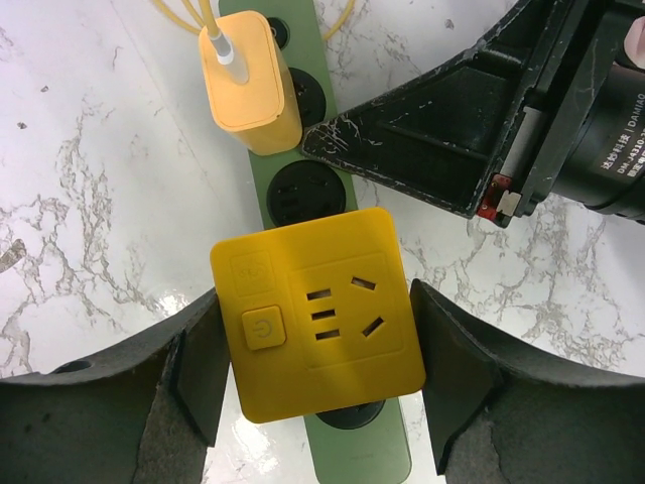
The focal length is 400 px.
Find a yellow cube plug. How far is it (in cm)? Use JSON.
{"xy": [316, 310], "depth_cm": 12.0}
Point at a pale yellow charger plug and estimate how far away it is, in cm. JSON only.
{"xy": [256, 110], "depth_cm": 13.6}
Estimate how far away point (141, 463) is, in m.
0.073
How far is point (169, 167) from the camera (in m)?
0.218
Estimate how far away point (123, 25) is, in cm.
21.3
